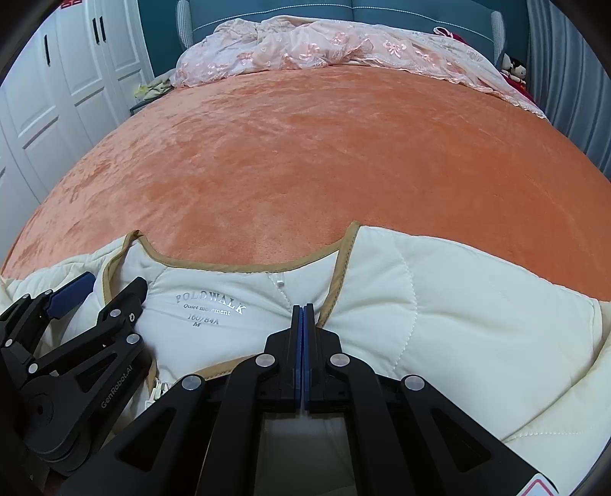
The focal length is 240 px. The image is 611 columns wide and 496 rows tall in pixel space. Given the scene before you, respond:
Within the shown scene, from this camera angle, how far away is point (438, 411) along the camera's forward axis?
0.051 m

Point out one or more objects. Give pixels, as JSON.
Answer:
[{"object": "pink lace cover", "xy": [325, 45]}]

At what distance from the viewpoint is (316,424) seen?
6.6 centimetres

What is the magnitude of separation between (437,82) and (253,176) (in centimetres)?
73.5

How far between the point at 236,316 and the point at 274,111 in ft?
0.952

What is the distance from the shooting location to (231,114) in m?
0.301

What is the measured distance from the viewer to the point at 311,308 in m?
0.106

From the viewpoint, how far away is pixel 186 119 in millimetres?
335

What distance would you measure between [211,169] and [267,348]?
0.172m

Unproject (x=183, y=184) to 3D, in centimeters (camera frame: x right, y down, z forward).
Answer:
(-10.9, -6.4, 18.4)

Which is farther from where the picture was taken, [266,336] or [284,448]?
[266,336]

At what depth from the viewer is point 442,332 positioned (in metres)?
0.091

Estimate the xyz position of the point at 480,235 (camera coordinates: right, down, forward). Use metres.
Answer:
(0.112, -0.013, 0.125)

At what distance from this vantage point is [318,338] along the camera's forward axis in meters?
0.090

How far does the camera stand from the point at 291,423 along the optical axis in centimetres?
6.7

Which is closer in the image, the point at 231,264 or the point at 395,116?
the point at 231,264

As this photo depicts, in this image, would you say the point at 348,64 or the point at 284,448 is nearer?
the point at 284,448

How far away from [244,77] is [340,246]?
0.766 metres
